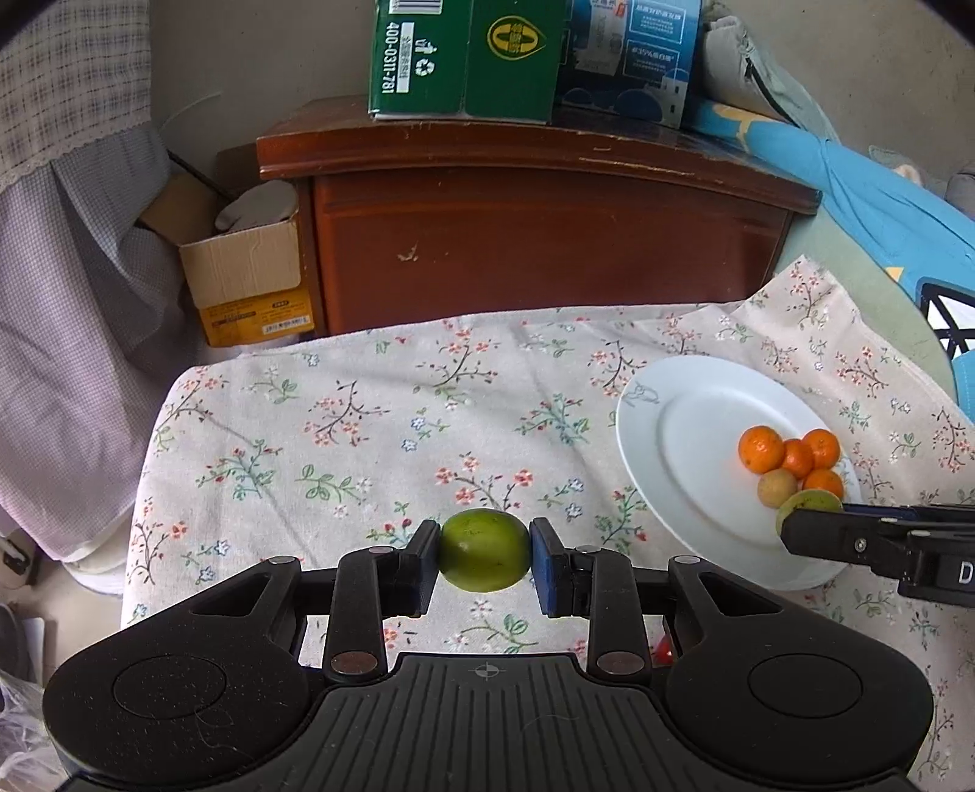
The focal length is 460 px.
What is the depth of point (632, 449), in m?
0.266
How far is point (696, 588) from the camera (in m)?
0.081
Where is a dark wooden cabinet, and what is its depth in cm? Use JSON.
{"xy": [537, 243], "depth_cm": 32.3}
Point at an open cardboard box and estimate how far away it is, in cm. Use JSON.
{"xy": [243, 268], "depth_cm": 38.0}
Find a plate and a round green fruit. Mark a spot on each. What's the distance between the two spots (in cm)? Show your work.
Plate: pixel (688, 415), depth ≈ 30.7 cm
Round green fruit: pixel (484, 550), depth ≈ 14.0 cm
Gap in the image plane ≈ 15.3 cm
Depth gap = 30.7 − 14.0 = 16.7 cm
Straight-line distance = √(gap in the image plane² + depth gap²) = √(15.3² + 16.7²) = 22.6 cm
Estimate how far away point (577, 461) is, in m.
0.274
